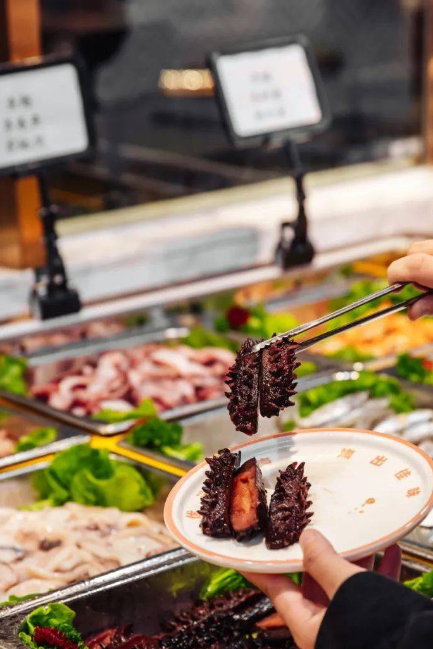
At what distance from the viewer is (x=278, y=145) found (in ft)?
12.9

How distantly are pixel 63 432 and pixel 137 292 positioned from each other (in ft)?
3.50

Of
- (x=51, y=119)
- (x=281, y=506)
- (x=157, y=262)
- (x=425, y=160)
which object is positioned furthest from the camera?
(x=425, y=160)

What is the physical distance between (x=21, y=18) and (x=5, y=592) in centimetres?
215

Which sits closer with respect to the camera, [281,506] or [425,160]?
[281,506]

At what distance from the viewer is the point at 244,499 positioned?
183 centimetres

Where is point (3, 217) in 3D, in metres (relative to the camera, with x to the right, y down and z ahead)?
(-0.70, -0.35, 4.21)

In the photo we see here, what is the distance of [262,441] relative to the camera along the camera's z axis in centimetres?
214

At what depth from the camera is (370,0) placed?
18.3ft

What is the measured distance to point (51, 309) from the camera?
12.1ft

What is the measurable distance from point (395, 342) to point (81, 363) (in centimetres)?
98

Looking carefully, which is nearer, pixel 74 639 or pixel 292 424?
pixel 74 639

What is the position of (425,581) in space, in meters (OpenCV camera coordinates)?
(0.37, 0.46, 2.24)

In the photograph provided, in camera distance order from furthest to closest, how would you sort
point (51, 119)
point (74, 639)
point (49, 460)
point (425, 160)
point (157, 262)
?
point (425, 160)
point (157, 262)
point (51, 119)
point (49, 460)
point (74, 639)

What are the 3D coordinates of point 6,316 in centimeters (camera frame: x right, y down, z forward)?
(-64, -2, 390)

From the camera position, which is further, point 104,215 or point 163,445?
point 104,215

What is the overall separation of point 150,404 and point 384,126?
283 centimetres

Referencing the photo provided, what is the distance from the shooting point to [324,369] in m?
3.59

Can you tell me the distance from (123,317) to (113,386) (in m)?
0.39

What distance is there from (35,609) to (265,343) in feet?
2.19

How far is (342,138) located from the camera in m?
5.60

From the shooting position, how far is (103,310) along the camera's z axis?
386 cm

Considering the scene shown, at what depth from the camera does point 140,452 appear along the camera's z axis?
9.80ft
